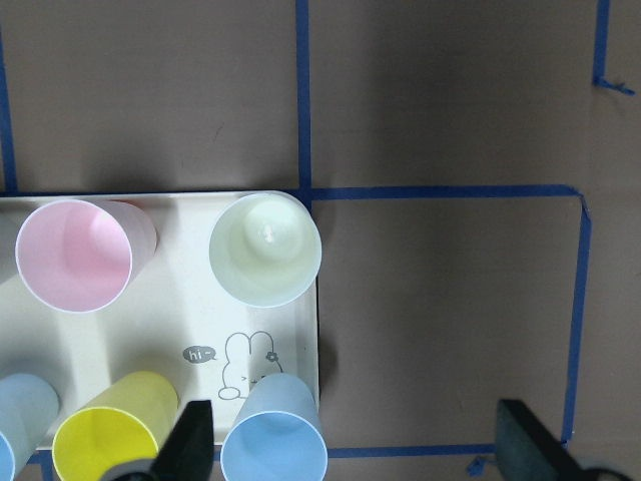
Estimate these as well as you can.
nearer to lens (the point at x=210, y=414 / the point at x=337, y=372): point at x=210, y=414
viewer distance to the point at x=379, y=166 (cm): 38
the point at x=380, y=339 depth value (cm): 41
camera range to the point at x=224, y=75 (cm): 36
